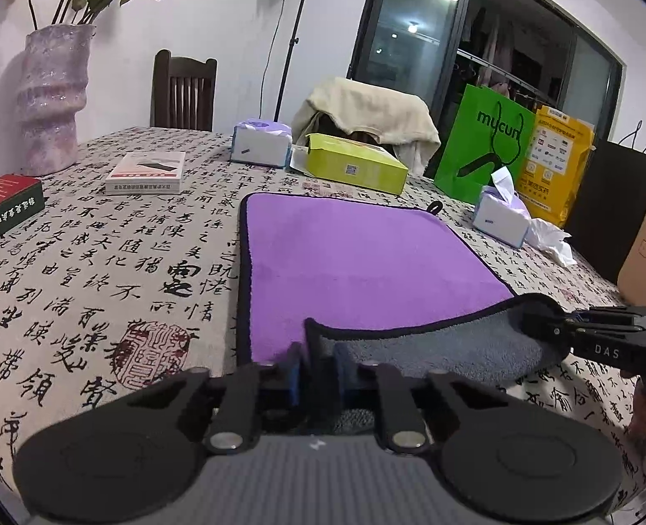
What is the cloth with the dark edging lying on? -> It's lying on a table covered with a pale cloth printed with black Chinese-style calligraphy.
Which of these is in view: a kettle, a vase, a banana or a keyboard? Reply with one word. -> Vase
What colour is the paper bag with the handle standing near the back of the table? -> The bag is bright green.
What is the distance between the camera and the purple towel at (354, 257), in millimetres? Number only. -> 289
